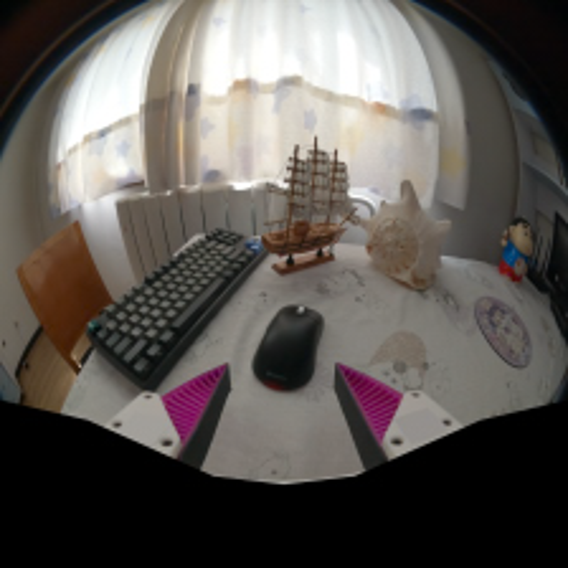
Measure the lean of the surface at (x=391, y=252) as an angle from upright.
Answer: 6°
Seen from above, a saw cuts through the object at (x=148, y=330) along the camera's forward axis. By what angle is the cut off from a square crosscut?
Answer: 69°
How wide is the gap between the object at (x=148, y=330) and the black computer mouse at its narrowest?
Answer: 3.1 inches
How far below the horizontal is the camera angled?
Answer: 35°
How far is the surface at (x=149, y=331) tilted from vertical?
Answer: 84°
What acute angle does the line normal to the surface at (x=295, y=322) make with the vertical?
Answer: 6°
